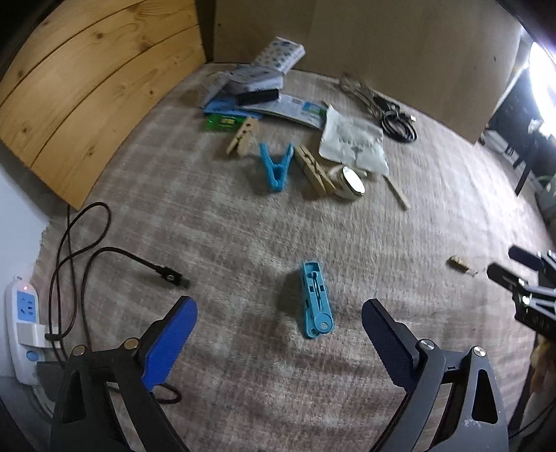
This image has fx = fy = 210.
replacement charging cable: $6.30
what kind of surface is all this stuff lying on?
a greyish mottled surface

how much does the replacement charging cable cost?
$6.30

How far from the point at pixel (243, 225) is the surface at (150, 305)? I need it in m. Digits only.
0.102

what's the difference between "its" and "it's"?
"its" shows possession, while "it's" is short for "it is" or "it has".

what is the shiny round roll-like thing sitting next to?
it's next to a whitish plastic packet.

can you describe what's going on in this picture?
a dark gripper reaches in from the bottom of the view, with a slim blue object lying between its jaws. further back there's a cluster of small items and packets, and a dark cable runs down the left side. a piece of wooden furniture shows in the top left corner.

